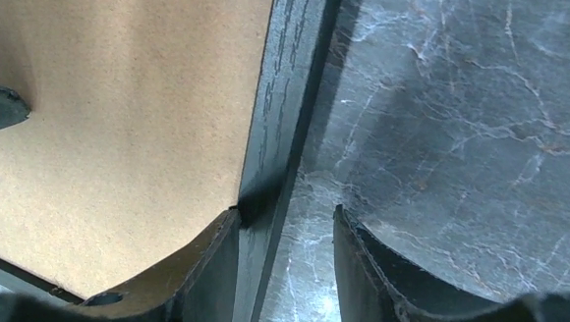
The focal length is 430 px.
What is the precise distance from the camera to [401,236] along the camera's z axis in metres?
0.148

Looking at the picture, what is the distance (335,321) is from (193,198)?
79 mm

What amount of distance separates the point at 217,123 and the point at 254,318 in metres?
0.094

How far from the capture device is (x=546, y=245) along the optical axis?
131mm

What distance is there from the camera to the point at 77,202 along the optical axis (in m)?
0.188

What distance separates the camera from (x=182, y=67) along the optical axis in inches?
5.48

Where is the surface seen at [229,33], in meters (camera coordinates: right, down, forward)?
(-0.017, -0.038, 0.129)

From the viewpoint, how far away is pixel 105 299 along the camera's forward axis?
0.236 ft

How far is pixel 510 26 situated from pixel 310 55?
5.3 centimetres

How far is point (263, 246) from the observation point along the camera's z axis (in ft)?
0.529

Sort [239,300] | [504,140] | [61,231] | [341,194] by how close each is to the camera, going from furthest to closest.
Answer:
[61,231] → [239,300] → [341,194] → [504,140]

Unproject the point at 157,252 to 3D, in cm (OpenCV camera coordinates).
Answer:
(-5.5, 4.0, 18.4)

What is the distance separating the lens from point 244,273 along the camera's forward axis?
170mm

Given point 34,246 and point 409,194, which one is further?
point 34,246

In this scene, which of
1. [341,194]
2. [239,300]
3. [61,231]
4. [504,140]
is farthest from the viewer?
[61,231]

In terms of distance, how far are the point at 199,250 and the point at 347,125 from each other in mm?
63

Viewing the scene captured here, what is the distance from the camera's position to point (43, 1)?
0.481ft

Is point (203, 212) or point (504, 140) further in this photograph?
point (203, 212)

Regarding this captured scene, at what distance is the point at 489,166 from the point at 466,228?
24 mm

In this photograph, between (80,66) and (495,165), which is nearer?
(495,165)

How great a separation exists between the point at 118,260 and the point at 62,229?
0.032m

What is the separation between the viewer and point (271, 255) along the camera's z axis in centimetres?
16.9

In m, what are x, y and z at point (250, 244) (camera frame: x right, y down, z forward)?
(-0.013, 0.032, 0.162)
